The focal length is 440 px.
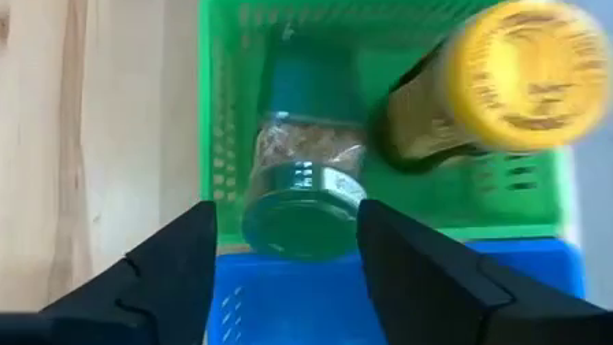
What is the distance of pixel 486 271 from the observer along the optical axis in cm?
7.3

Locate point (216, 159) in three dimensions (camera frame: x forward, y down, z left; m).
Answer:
(0.192, -0.006, 0.040)

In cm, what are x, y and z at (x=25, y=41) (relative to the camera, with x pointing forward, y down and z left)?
(23.0, -7.3, 15.8)

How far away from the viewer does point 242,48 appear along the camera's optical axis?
229 mm

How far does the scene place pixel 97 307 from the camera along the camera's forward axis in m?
0.058

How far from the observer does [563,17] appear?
0.143 meters

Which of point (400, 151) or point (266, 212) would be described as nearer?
point (266, 212)

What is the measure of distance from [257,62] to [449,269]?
0.192 metres

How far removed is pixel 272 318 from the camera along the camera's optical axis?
0.233 meters

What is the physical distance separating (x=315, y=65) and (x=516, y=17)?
79 millimetres

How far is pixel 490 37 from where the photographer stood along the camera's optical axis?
14.2 centimetres

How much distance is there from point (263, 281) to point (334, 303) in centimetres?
3.9

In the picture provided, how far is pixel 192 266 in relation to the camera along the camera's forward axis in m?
0.079

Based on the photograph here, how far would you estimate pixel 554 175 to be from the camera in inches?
7.96

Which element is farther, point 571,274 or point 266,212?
point 571,274

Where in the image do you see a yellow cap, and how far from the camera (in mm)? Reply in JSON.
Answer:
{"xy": [498, 89], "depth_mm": 141}

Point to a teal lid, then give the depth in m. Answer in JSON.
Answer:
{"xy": [297, 178], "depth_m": 0.150}

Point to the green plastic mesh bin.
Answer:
(229, 110)

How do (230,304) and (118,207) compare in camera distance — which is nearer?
(230,304)

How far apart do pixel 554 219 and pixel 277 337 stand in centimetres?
14.0
